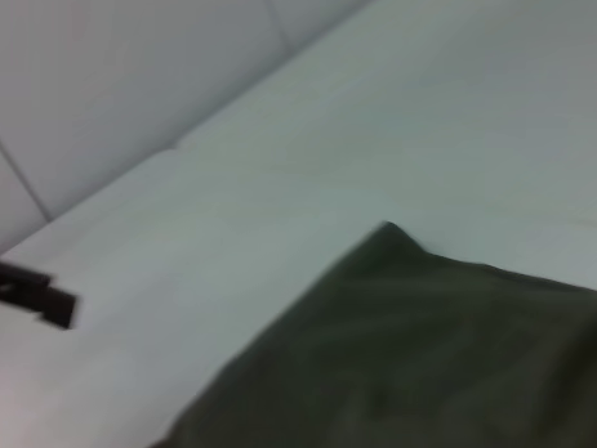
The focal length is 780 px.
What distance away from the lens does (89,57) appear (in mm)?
876

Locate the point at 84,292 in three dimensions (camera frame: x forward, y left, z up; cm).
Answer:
(68.3, 18.4, -5.9)

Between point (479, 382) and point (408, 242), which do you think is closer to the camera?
point (479, 382)

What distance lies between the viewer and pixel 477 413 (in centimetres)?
39.4

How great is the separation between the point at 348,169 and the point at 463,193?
13.5 centimetres

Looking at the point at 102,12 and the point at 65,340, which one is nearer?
the point at 65,340

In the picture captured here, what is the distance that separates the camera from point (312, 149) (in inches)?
29.40

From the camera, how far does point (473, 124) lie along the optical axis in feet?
2.17

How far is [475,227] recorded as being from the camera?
531 millimetres

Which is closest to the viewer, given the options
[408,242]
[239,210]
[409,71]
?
[408,242]

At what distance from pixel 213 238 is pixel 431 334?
0.875ft

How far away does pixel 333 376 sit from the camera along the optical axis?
462mm

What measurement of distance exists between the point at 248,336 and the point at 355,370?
0.10 meters

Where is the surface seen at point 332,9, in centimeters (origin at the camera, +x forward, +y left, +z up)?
(105.0, -4.5, 28.9)

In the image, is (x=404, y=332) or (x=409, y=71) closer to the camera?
(x=404, y=332)

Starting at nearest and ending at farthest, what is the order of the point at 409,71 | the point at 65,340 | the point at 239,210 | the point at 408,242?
the point at 408,242, the point at 65,340, the point at 239,210, the point at 409,71

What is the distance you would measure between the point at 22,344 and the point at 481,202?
1.262 feet

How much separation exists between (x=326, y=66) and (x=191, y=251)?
364mm

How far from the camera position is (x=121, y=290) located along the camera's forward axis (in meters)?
0.66

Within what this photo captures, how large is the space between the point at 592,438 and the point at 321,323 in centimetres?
19.8

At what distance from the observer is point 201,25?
94.5 centimetres

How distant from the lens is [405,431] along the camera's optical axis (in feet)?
1.32

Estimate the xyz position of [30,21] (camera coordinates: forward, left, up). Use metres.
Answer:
(0.835, 0.281, 0.213)
